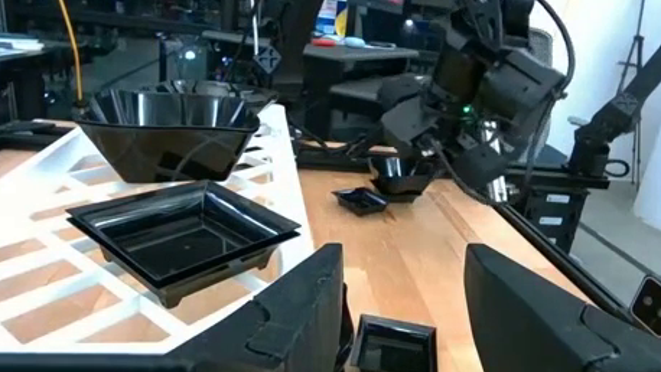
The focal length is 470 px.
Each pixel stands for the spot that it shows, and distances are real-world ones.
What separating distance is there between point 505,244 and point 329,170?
31.7 centimetres

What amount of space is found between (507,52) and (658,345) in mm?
447

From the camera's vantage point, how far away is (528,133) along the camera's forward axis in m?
0.477

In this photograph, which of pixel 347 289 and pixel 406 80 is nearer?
pixel 347 289

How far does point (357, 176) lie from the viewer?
76.1 centimetres

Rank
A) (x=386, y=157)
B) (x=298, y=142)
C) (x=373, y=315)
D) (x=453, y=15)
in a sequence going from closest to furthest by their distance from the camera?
1. (x=373, y=315)
2. (x=453, y=15)
3. (x=386, y=157)
4. (x=298, y=142)

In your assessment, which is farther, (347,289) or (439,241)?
(439,241)

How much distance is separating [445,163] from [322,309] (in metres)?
0.491

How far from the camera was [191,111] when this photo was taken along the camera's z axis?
39.7 centimetres

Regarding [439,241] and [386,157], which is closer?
[439,241]

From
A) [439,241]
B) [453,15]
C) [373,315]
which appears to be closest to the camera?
[373,315]

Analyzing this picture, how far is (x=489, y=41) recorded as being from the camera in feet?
1.489

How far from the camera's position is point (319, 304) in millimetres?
75

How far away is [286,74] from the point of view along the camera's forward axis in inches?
27.00

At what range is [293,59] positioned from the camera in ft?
2.224

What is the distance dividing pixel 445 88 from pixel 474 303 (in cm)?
44.6

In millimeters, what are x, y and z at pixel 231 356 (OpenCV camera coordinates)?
(-12, 21, 58)

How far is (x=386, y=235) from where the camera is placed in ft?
1.863

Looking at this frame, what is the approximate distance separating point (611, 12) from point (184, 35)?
304.7 cm

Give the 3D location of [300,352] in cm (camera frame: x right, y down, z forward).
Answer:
(-0.4, 2.3, 6.4)

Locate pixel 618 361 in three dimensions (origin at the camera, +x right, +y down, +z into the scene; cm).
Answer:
(3.5, 2.2, 5.5)

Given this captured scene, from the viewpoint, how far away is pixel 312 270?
0.088 metres

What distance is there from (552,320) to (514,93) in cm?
42.6
